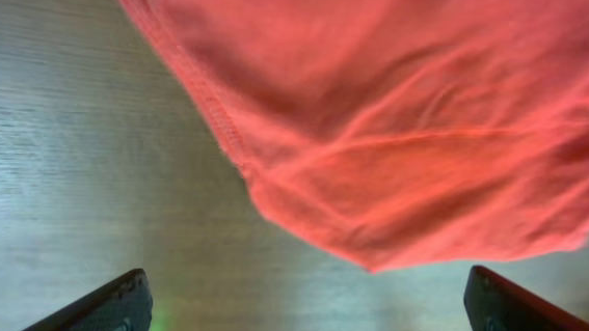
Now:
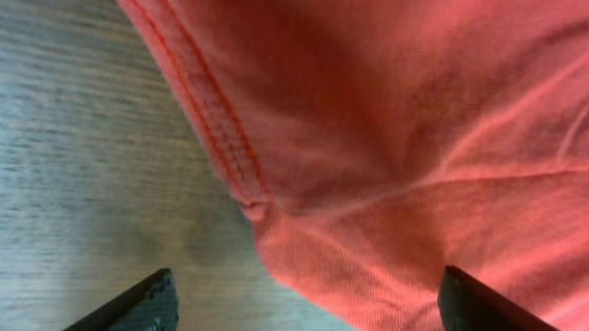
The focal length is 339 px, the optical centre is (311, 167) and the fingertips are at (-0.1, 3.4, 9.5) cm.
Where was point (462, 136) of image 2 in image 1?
[352, 120]
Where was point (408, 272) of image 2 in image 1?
[342, 205]
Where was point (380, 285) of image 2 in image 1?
[327, 215]
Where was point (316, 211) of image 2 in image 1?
[279, 168]
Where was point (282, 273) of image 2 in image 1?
[266, 210]
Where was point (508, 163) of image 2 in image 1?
[387, 133]
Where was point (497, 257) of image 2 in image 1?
[399, 193]
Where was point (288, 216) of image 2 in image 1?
[264, 171]
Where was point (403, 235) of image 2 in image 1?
[334, 181]
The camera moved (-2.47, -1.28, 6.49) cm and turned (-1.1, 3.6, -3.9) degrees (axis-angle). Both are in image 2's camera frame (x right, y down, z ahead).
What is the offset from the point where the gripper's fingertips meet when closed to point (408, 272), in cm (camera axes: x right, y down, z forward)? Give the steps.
Same point in image 1: (342, 205)
Lens distortion: small
Corrected for the turn = (342, 205) rotated by (1.1, -3.6, 3.9) degrees = (318, 200)
Parallax in x = 318 - 408 = -90 px
Pixels from centre = 318 - 311 = 7 px
Depth = (focal length · move right - pixels from centre · move ahead) / parallax = (339 · (-2.47) - 7 · 6.49) / (-90) = (-837.33 - 45.43) / (-90) = -882.76 / (-90) = 9.8 cm
Right of the camera = (x - centre x) · depth / focal length = (408 - 311) · 9.8 / 339 = 2.8 cm
Down from the camera = (y - centre y) · depth / focal length = (272 - 167) · 9.8 / 339 = 3.0 cm
Offset = (right, down, depth) - fingertips = (2.8, 3.0, 9.8) - (-0.1, 3.4, 9.5) = (2.9, -0.4, 0.3) cm
Is that point where the fingertips would close? maybe
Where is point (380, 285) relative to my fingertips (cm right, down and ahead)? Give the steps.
Same point in image 1: (327, 215)
Lens distortion: small
Corrected for the turn = (327, 215) rotated by (1.1, -3.6, 3.9) degrees = (303, 209)
Parallax in x = 303 - 380 = -77 px
Pixels from centre = 303 - 311 = -8 px
Depth = (focal length · move right - pixels from centre · move ahead) / parallax = (339 · (-2.47) - (-8) · 6.49) / (-77) = (-837.33 - (-51.92)) / (-77) = -785.41 / (-77) = 10.2 cm
Right of the camera = (x - centre x) · depth / focal length = (380 - 311) · 10.2 / 339 = 2.1 cm
Down from the camera = (y - centre y) · depth / focal length = (285 - 167) · 10.2 / 339 = 3.6 cm
Offset = (right, down, depth) - fingertips = (2.1, 3.6, 10.2) - (-0.1, 3.4, 9.5) = (2.2, 0.2, 0.7) cm
Is that point where the fingertips would close? maybe
